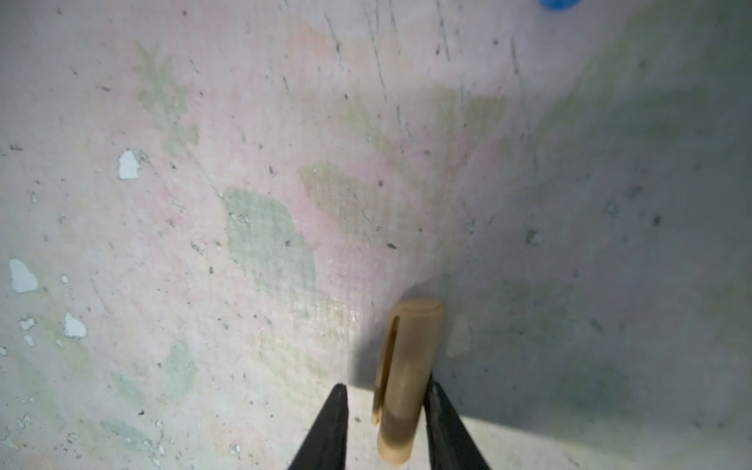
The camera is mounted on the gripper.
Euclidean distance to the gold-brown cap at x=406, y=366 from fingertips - 18 mm.
